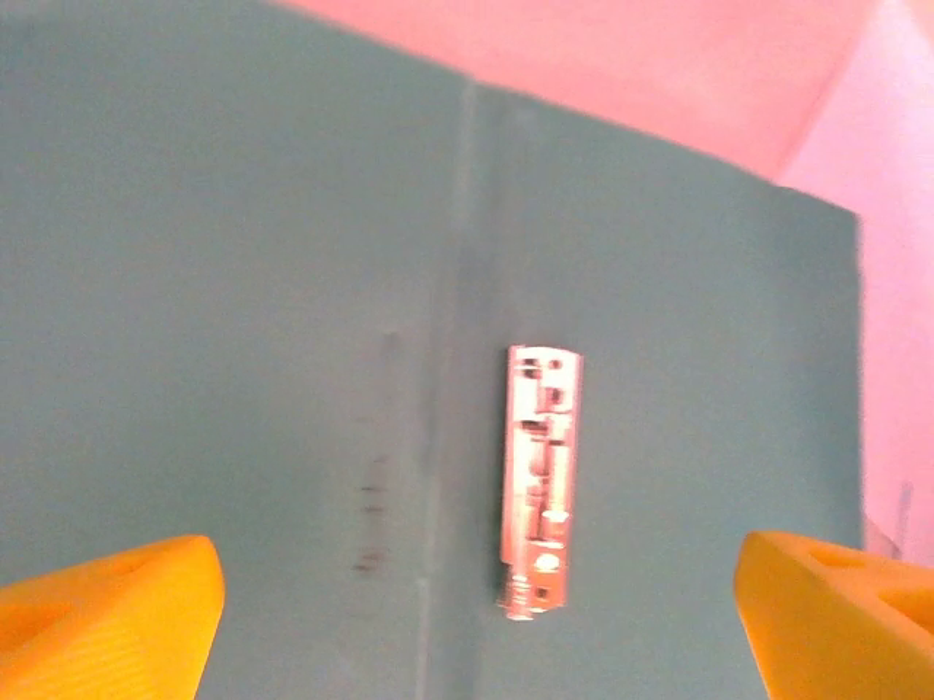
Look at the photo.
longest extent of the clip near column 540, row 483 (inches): 3.9
